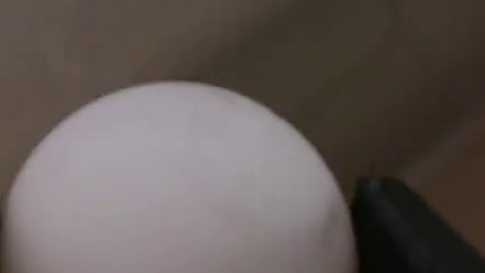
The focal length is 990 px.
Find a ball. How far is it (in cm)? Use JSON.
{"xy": [175, 250], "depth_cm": 10.0}
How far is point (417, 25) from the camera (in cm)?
30.8
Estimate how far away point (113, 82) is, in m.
0.278
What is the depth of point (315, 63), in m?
0.295
